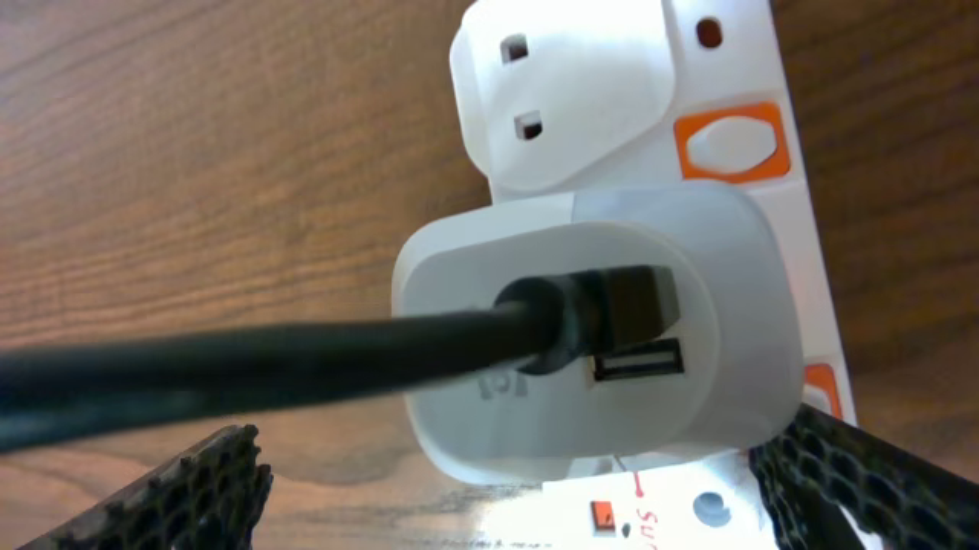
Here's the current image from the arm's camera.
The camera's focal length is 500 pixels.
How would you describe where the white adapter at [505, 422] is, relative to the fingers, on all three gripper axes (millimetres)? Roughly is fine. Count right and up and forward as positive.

(+4, +14, -6)

